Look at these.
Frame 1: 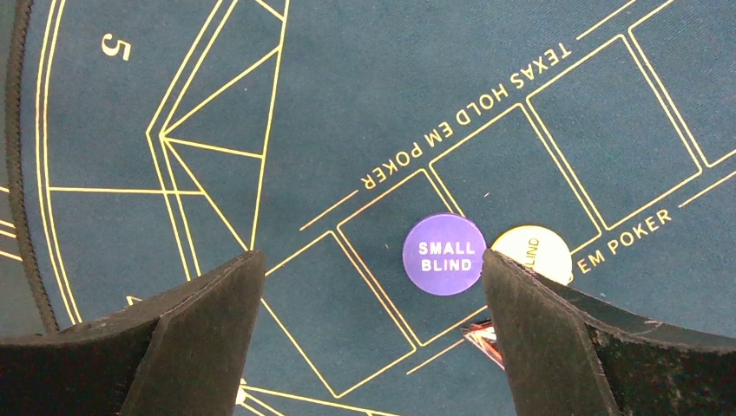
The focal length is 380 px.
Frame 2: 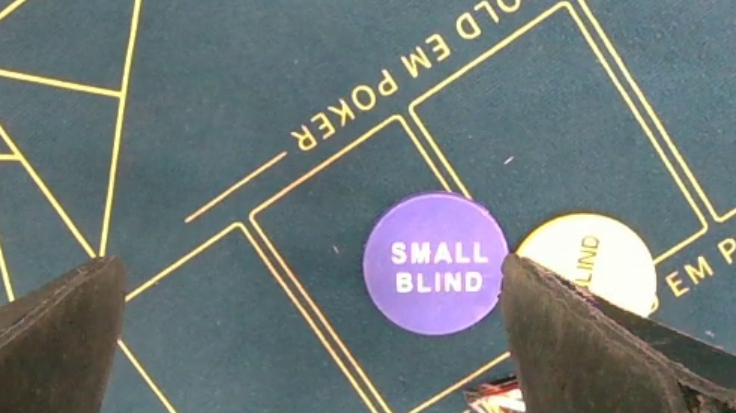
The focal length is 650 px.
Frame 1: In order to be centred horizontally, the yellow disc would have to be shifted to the left.
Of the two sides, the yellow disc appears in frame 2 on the right.
